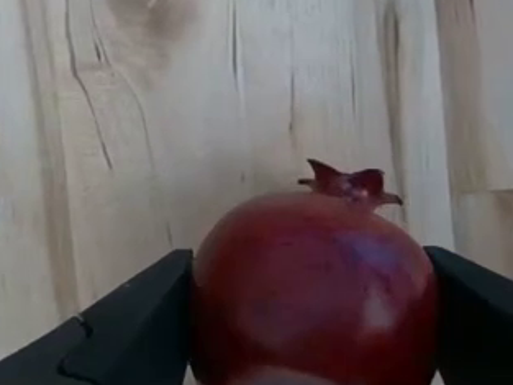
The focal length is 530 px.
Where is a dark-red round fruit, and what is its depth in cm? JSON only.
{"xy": [315, 315], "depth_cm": 7.8}
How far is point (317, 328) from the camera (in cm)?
7.7
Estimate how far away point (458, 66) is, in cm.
11.9
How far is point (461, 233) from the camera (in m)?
0.120
